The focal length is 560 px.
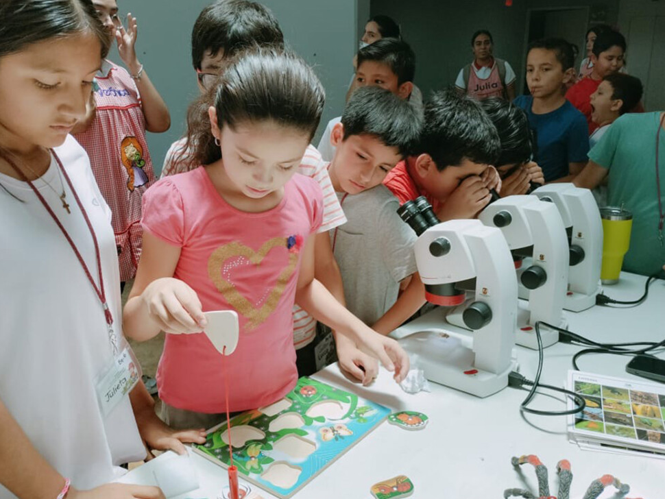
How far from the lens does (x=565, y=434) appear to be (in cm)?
114

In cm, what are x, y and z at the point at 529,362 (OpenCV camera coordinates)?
(52, 30, 145)

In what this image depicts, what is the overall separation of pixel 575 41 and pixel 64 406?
12.4 m

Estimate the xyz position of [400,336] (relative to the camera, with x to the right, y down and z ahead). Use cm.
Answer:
(19, 24, 155)

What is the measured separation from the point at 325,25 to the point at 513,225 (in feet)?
11.6

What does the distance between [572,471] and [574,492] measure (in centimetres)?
6

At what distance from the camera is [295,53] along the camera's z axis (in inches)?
45.3

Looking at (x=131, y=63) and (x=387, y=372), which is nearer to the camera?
(x=387, y=372)

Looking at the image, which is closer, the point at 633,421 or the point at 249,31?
the point at 633,421

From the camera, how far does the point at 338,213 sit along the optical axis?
4.24ft

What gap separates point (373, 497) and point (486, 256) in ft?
1.87

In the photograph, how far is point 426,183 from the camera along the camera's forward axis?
168cm

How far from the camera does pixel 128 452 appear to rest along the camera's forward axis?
1.06m

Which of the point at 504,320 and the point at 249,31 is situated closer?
the point at 504,320

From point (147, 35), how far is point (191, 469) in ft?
16.4

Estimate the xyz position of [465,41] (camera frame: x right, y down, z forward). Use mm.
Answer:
(2423, -3796, 9986)

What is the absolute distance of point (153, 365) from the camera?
295 cm

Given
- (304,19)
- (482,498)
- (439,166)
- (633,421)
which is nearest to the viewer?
(482,498)

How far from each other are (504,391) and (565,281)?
0.45 m

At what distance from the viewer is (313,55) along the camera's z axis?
183 inches

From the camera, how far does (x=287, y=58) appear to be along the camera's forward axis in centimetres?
103

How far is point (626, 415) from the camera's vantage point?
1.18 meters

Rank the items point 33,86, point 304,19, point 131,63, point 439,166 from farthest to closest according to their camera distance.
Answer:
1. point 304,19
2. point 131,63
3. point 439,166
4. point 33,86
